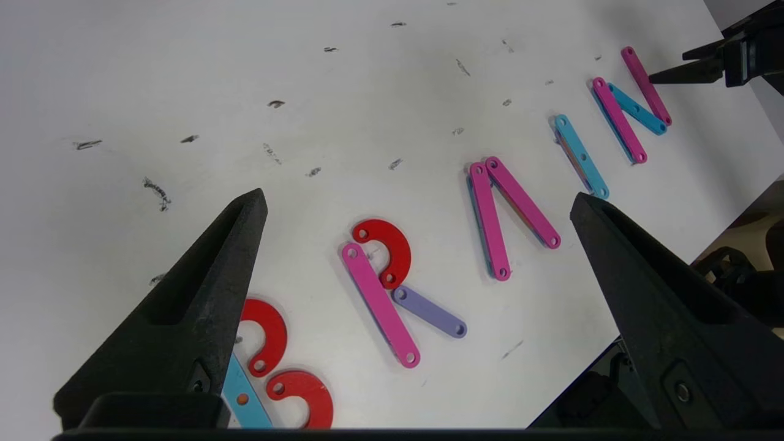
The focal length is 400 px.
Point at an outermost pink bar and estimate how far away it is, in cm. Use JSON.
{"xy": [518, 198], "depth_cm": 44.4}
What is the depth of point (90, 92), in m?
0.337
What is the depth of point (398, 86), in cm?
43.4
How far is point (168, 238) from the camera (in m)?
0.333
